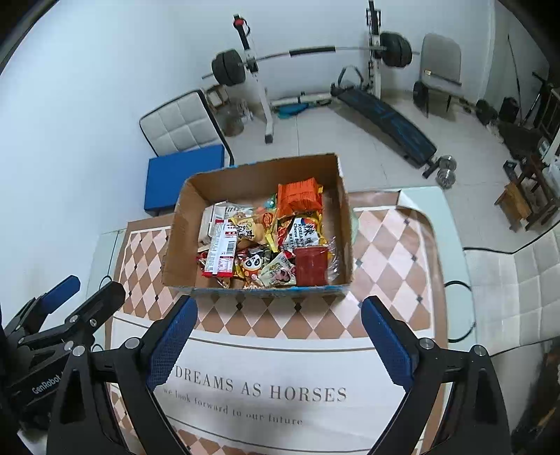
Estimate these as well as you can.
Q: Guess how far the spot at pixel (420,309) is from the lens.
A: 32.7 cm
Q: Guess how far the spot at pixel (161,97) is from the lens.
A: 98.7 cm
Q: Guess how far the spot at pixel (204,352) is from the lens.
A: 38.9 cm
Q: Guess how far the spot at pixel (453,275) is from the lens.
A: 33.1 cm
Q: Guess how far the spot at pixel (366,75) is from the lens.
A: 143.1 cm
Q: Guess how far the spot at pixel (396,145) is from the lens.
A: 138.7 cm
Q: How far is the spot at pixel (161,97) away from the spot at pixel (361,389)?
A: 159.5 cm
